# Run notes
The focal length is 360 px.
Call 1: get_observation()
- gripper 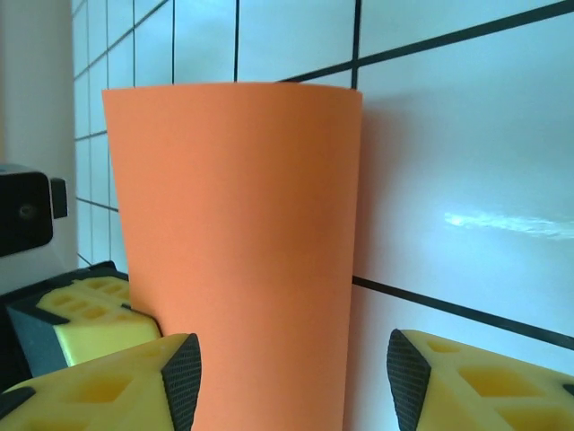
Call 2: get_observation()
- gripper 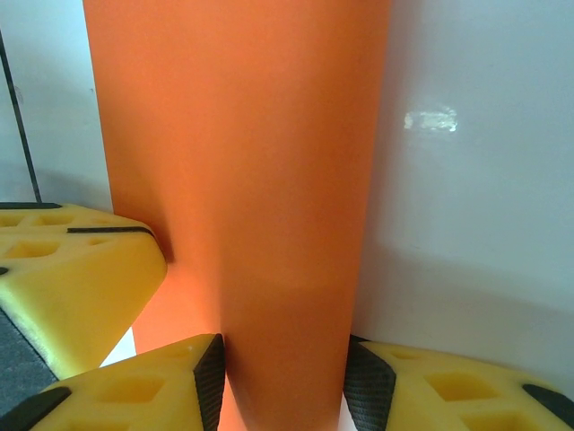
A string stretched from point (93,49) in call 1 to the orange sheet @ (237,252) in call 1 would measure 52.6 cm.
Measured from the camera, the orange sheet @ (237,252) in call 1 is 12.1 cm away.
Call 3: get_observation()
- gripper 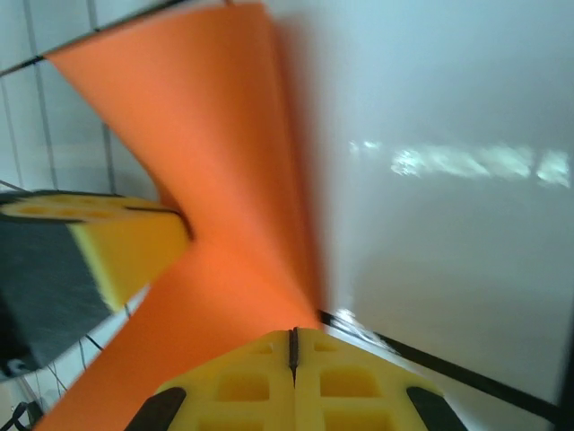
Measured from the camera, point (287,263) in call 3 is 10.0 cm away.
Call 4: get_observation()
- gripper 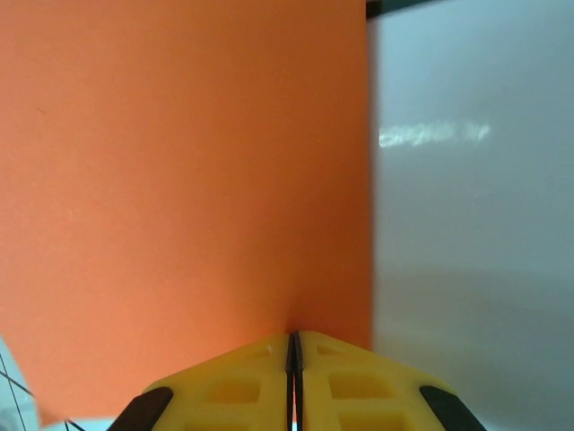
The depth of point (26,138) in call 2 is 11.4 cm.
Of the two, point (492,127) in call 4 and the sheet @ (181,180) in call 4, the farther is the sheet @ (181,180) in call 4.
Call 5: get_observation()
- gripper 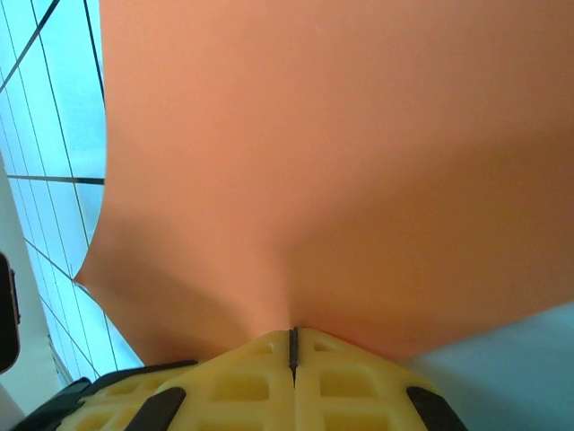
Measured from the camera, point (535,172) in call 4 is 6.6 cm away.
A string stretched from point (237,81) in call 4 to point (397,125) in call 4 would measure 3.9 cm.
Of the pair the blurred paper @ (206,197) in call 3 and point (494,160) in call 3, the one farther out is the blurred paper @ (206,197) in call 3.
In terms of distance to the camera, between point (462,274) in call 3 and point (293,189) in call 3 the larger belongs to point (293,189) in call 3.
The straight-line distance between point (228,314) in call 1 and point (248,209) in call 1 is 4.0 cm.
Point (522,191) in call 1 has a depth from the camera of 11.5 cm.
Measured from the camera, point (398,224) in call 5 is 6.9 cm away.
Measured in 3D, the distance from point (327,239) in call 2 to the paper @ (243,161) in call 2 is 2.2 cm.
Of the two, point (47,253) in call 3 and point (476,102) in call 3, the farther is point (47,253) in call 3.
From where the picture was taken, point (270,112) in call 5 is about 8.8 cm away.
